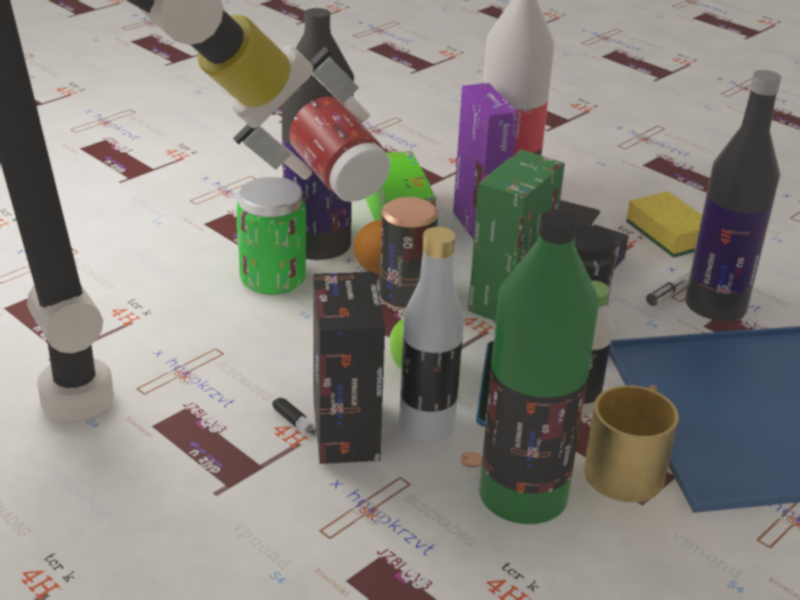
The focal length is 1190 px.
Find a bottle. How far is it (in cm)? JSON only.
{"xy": [538, 377], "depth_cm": 104.1}
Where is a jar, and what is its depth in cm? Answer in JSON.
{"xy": [271, 235], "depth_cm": 139.5}
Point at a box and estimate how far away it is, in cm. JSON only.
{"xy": [480, 145], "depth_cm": 149.8}
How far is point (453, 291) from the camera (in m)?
1.158
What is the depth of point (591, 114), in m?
1.913
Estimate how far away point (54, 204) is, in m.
1.115
